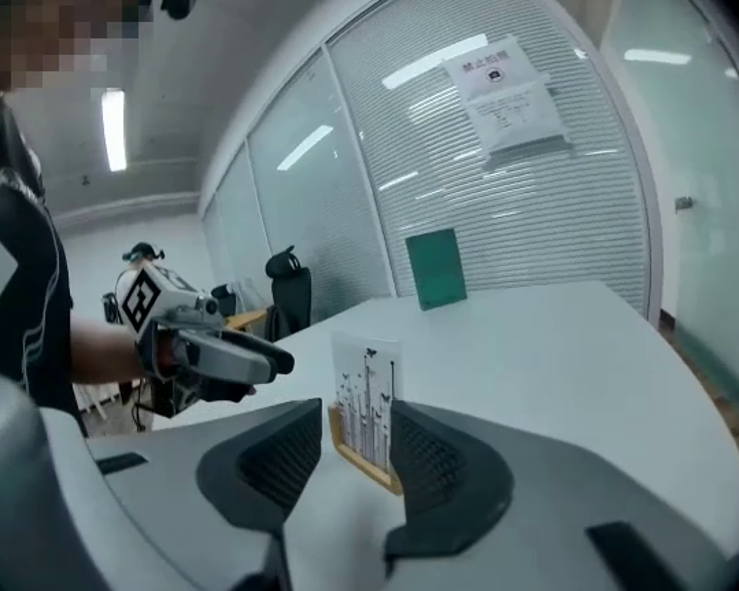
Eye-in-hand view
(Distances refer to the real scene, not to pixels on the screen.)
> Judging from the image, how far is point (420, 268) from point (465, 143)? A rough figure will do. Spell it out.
fifty-three centimetres
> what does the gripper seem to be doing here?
reaching for a clear panel in a wooden base
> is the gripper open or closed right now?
partly open
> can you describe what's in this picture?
a gripper with dark textured fingers is lined up with a clear panel in a wooden base on a white table, with a green rectangular object behind it, a person wearing another gripper on the left, and glass office walls with blinds in the background.
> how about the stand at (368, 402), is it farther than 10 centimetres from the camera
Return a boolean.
true
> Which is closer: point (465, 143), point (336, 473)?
point (336, 473)
